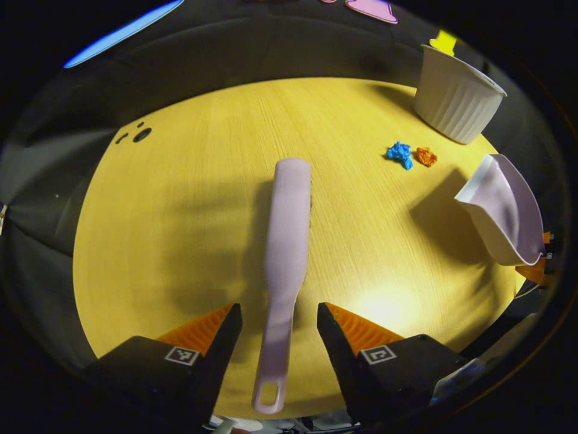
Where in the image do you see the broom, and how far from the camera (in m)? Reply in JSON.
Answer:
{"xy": [283, 259], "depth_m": 0.134}

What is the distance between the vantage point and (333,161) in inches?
9.82

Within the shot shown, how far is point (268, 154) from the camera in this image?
0.258 metres

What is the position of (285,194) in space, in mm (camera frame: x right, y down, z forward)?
(-3, -21, 158)

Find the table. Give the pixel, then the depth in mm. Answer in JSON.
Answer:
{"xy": [178, 229], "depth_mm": 214}

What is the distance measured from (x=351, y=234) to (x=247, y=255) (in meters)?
0.118

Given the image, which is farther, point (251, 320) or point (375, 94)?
point (375, 94)

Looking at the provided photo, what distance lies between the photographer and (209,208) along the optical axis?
22.4 centimetres

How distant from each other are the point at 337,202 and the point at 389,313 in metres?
0.160

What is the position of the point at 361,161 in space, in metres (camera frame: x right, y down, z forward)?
(0.103, -0.088, 0.249)

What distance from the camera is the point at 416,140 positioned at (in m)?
0.273

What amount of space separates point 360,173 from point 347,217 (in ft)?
0.256

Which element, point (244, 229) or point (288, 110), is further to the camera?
point (288, 110)

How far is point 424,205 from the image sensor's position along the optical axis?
21.9 cm

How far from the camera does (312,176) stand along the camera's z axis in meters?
0.240

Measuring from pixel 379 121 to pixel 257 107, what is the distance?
234mm

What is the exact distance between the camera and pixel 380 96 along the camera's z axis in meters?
0.343

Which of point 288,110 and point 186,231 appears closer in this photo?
point 186,231

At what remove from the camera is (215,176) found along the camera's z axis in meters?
0.244
